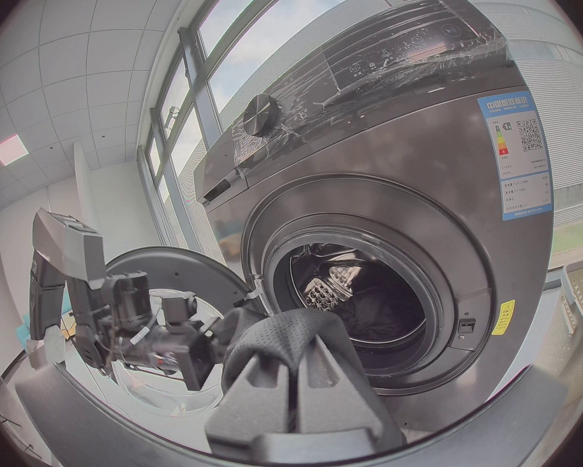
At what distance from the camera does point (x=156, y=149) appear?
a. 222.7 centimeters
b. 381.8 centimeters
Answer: a.
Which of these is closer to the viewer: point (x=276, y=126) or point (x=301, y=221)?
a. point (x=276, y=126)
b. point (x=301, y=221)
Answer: a.
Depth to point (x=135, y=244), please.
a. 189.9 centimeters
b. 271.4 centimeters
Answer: b.
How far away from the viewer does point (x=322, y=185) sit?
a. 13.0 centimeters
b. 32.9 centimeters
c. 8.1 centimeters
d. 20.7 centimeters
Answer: d.
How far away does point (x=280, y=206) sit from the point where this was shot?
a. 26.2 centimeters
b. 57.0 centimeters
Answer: a.
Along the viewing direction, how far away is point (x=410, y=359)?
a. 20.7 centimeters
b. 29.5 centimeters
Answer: a.
